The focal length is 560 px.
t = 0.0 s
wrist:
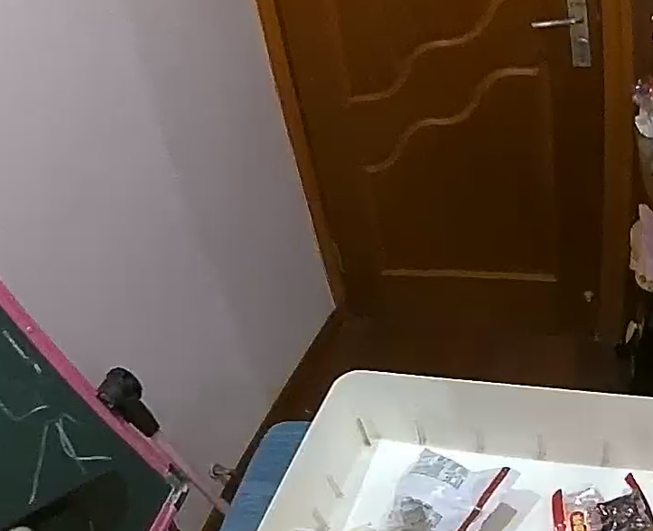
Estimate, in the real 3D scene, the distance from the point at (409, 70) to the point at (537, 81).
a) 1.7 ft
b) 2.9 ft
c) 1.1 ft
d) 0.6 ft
c) 1.1 ft
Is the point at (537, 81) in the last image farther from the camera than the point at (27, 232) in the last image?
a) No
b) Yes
b) Yes
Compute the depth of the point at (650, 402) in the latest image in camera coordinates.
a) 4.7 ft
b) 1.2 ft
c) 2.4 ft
b) 1.2 ft
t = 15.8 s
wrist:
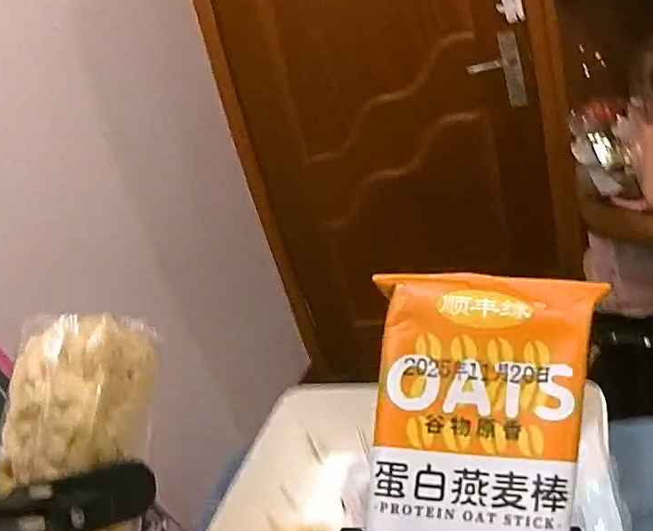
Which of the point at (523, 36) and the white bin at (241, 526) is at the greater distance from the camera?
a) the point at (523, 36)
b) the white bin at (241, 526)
a) the point at (523, 36)
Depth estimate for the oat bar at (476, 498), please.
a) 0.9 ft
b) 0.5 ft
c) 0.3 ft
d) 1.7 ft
c) 0.3 ft
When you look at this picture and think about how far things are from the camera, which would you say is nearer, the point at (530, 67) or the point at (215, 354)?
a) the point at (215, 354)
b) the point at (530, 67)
b) the point at (530, 67)
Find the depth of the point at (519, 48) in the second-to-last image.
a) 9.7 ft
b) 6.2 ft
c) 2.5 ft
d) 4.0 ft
d) 4.0 ft
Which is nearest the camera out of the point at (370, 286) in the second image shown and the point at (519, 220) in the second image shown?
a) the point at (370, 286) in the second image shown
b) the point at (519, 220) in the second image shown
b) the point at (519, 220) in the second image shown
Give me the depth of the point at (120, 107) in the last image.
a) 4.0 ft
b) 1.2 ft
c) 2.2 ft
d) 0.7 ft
a) 4.0 ft
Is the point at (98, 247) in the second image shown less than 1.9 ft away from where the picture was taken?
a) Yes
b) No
b) No
